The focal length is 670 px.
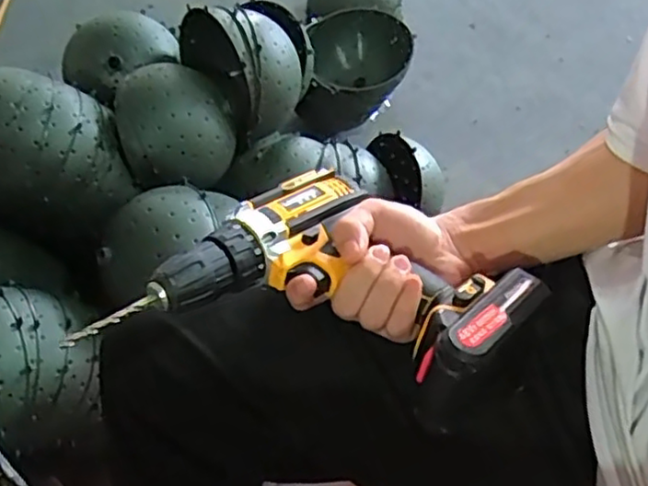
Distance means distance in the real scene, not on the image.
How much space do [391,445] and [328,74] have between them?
41.07 inches

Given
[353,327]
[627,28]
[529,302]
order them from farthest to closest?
1. [627,28]
2. [353,327]
3. [529,302]

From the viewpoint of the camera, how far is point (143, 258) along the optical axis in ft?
2.78

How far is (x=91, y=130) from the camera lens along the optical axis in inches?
38.27

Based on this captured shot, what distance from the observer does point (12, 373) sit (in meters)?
0.78

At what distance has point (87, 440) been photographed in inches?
33.77

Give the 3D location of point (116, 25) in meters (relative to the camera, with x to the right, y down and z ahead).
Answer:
(-0.349, -0.366, 1.131)

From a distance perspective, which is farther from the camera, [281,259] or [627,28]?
[627,28]

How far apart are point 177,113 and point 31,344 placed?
1.264 feet

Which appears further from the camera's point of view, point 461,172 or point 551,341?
point 461,172

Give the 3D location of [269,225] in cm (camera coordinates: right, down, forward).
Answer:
(-3.8, -1.2, 46.1)

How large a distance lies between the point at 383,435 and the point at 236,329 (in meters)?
0.13

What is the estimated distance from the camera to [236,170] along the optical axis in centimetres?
108.5

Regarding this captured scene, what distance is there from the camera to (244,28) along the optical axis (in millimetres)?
1021

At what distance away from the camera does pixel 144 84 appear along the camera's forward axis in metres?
1.01

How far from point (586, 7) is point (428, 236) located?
1.40m

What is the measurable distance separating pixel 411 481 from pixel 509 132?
1117mm

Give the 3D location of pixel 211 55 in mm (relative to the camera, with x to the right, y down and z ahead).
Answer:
(-195, -324, 1164)

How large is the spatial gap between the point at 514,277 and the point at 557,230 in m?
0.07

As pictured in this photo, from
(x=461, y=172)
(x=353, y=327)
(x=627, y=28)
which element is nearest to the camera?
(x=353, y=327)

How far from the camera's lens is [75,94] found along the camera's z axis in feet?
3.29

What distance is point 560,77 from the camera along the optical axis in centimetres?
151.8
